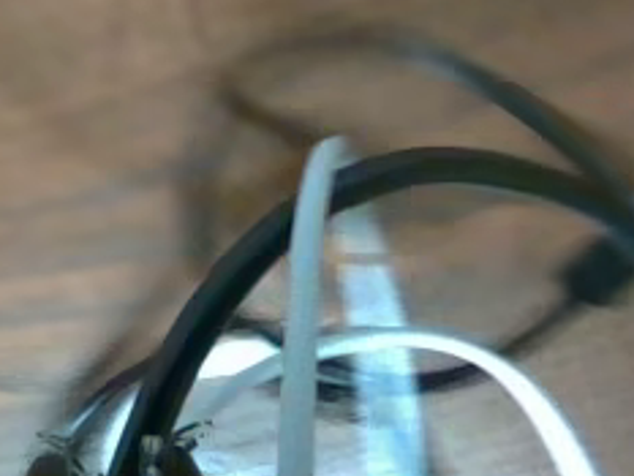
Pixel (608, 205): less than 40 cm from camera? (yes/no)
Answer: Yes
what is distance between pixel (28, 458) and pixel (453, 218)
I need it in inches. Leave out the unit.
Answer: 5.4
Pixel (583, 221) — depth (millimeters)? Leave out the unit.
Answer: 252
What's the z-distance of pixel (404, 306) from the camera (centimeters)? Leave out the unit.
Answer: 25.1
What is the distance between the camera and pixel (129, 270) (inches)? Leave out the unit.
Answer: 9.7
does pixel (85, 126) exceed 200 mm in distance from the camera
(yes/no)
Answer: Yes
